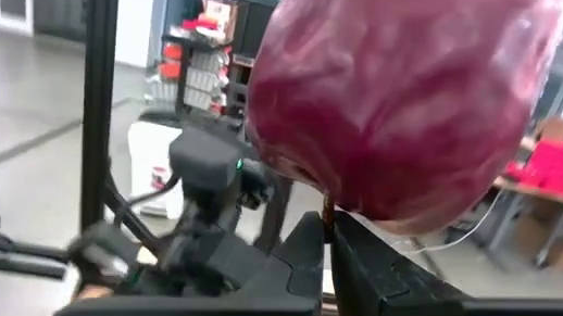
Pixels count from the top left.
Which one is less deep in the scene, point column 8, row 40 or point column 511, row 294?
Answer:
point column 511, row 294
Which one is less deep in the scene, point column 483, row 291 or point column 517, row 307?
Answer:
point column 517, row 307
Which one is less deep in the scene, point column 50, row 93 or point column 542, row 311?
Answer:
point column 542, row 311
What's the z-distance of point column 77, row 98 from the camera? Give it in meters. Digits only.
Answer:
4.48
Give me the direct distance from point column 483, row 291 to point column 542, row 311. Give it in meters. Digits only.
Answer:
3.06
